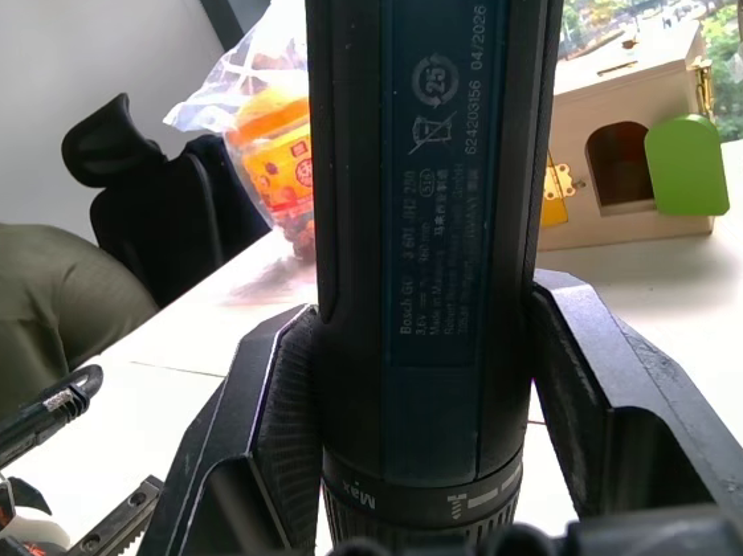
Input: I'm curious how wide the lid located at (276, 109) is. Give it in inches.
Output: 1.6 in or so.
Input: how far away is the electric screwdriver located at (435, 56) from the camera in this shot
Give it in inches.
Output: Depth: 2.5 in.
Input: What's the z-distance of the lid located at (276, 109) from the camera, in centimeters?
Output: Close to 51.5 cm.
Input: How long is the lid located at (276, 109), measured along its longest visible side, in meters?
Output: It's about 0.077 m long.
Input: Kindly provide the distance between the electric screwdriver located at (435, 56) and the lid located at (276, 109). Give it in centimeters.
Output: The distance is about 48.8 cm.
